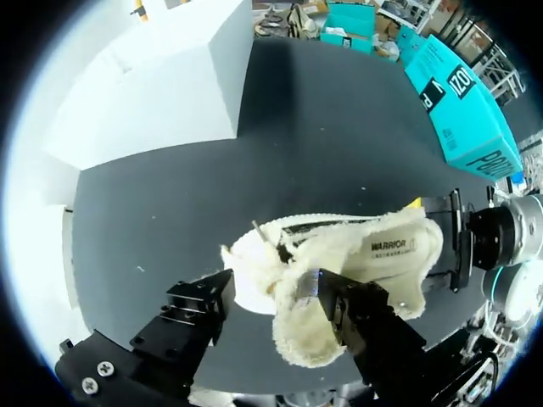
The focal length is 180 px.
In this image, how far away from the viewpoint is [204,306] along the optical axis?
2.71 inches

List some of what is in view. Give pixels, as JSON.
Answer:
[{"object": "tongue", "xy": [299, 326]}]

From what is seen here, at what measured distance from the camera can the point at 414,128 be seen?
24.3 cm

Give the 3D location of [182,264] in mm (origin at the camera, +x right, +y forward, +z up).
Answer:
(-111, 184, -67)

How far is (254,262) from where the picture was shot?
0.464 feet

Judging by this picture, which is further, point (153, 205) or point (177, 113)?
point (153, 205)

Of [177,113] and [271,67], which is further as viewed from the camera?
[271,67]

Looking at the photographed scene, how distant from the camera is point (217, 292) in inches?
3.16

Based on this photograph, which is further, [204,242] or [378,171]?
[378,171]

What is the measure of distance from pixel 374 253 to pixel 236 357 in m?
0.214

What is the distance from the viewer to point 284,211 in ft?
0.666

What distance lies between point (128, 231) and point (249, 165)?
7.57 inches

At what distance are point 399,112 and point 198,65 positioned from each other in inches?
13.32

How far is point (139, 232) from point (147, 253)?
0.031 meters

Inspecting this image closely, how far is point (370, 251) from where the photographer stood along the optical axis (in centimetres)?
17.3

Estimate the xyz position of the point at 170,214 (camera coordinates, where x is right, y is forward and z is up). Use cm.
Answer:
(-13.1, 19.3, -0.7)

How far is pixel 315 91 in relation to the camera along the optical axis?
23.7 cm

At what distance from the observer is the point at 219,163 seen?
20.7 cm
